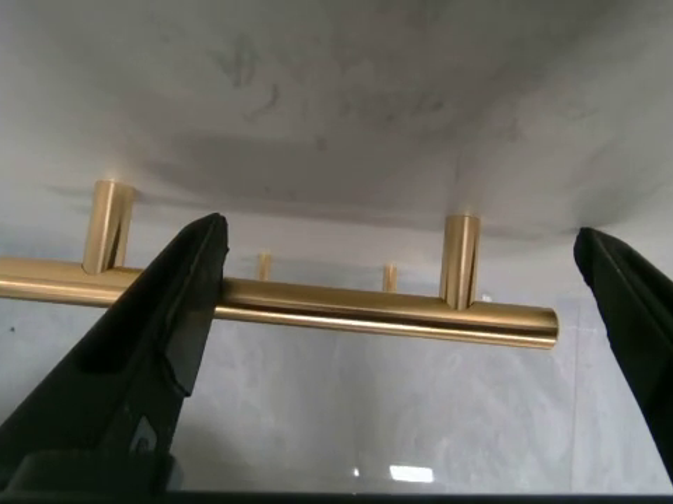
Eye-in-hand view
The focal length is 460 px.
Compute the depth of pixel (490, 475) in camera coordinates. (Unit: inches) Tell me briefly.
Roughly 20.2 inches.
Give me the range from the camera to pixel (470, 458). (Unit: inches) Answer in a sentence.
It's about 20.3 inches away.
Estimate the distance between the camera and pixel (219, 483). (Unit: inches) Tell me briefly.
20.2 inches, roughly.
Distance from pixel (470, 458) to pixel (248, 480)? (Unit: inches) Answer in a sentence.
I get 10.0 inches.
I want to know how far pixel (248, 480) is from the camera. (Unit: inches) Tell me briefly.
About 20.6 inches from the camera.
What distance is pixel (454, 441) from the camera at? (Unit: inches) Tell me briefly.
Estimated at 20.4 inches.
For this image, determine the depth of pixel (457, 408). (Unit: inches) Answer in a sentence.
I'd say 20.6 inches.
